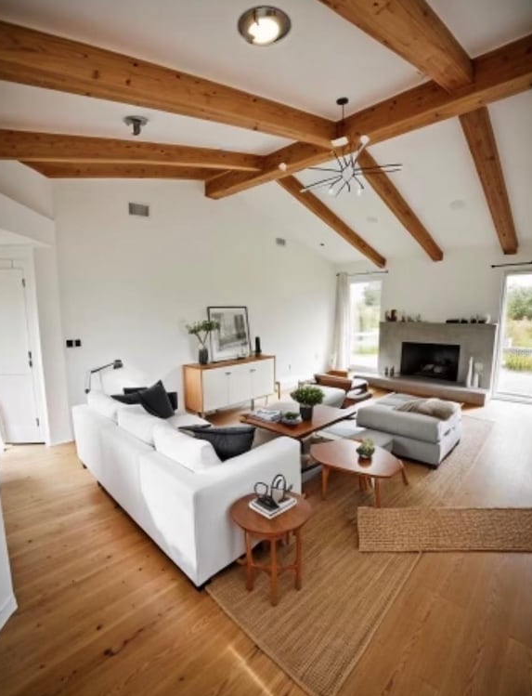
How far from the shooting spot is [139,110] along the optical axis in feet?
9.22

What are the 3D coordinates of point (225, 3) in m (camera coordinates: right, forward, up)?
(-0.20, 1.83, 1.72)

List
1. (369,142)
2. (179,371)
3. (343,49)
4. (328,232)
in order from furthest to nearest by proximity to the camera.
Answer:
(328,232)
(179,371)
(369,142)
(343,49)

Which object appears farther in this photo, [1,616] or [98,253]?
[98,253]

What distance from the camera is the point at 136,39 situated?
2.05 m

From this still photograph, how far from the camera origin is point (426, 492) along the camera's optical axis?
326cm

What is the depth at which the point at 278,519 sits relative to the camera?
2102 millimetres

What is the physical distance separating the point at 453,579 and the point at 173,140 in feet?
14.0

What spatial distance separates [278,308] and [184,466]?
16.0 ft

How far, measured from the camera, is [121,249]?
4706 millimetres

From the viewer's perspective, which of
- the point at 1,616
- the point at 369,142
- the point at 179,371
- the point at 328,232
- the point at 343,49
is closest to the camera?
the point at 1,616

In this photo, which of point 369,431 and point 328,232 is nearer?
point 369,431

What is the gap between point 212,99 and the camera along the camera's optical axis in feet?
8.49

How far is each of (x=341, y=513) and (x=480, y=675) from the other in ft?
4.31

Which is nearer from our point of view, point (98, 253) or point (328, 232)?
point (98, 253)

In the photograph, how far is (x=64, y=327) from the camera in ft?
14.2

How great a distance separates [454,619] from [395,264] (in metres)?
6.39

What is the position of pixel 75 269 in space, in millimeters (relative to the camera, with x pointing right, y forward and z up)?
(-2289, 4358, 935)

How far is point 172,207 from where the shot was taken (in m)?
5.18

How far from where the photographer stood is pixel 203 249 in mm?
5611

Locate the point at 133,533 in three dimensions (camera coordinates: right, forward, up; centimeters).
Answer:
(-100, 272, -140)

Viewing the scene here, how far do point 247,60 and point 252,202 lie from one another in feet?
12.4

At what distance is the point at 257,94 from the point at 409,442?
348 cm
